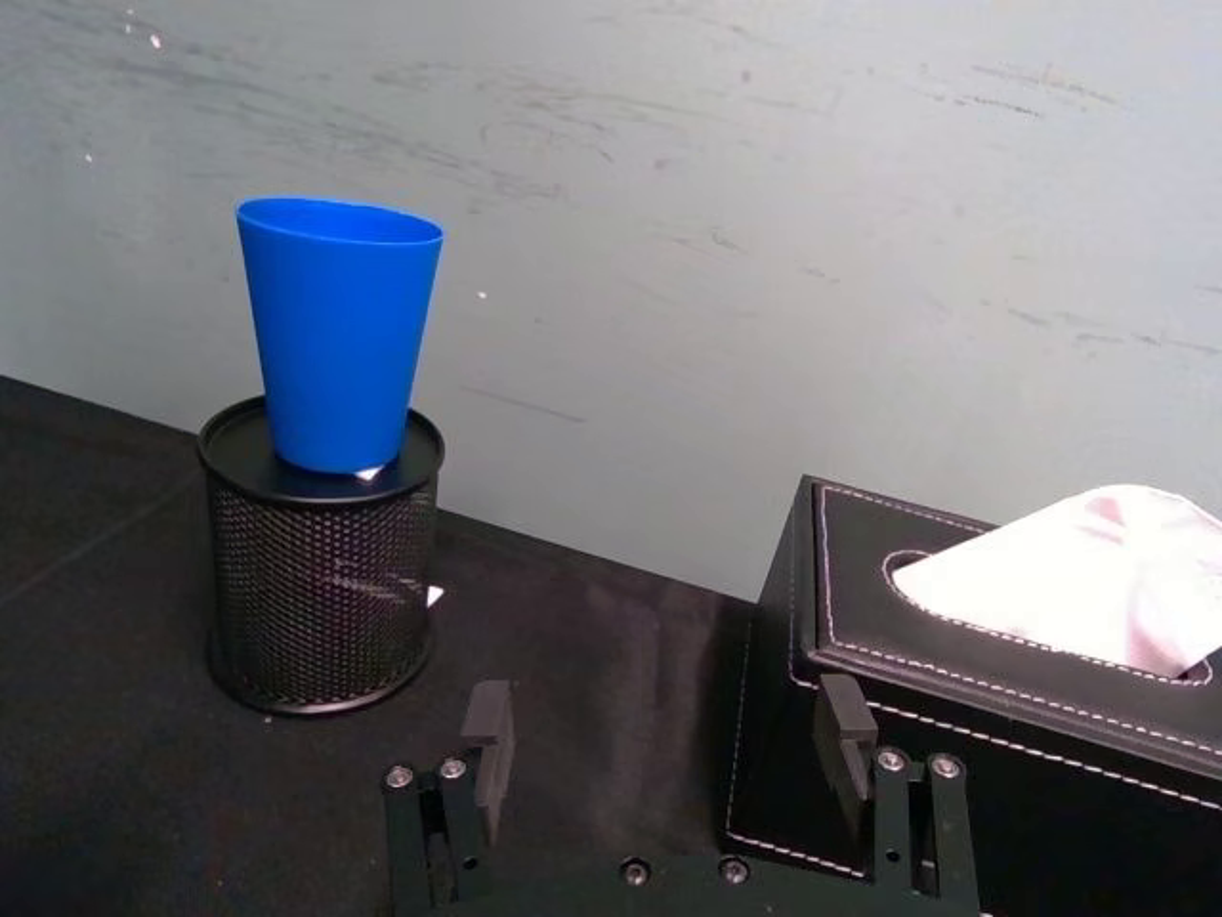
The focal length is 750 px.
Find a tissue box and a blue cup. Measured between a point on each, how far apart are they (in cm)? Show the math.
Tissue box: pixel (993, 707), depth ≈ 21.6 cm
Blue cup: pixel (338, 327), depth ≈ 22.7 cm
Difference across the image ≈ 22.3 cm
Depth difference = 22.7 − 21.6 = 1.1 cm
Straight-line distance = √(difference across the image² + depth difference²) = √(22.3² + 1.1²) = 22.3 cm
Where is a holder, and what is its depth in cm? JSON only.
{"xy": [319, 566], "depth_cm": 25.0}
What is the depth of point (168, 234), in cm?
71.4
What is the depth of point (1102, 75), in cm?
47.7
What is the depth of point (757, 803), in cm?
25.2
